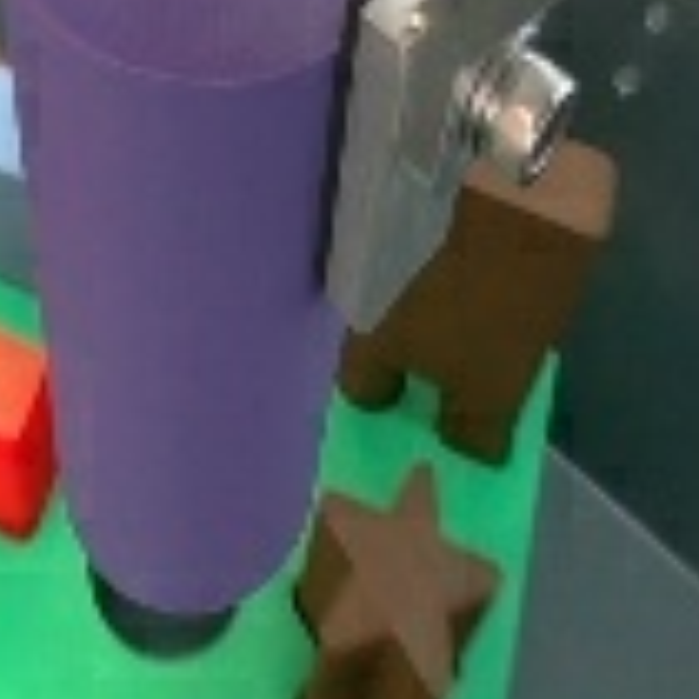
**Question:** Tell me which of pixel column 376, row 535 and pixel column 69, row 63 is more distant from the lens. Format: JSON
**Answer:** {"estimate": "pixel column 376, row 535"}

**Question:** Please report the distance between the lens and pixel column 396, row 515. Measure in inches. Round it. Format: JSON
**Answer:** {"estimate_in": 12}

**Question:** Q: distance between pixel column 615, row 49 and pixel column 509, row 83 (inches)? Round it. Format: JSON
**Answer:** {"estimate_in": 10}

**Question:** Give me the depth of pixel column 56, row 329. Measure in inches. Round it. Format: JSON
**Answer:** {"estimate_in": 6}

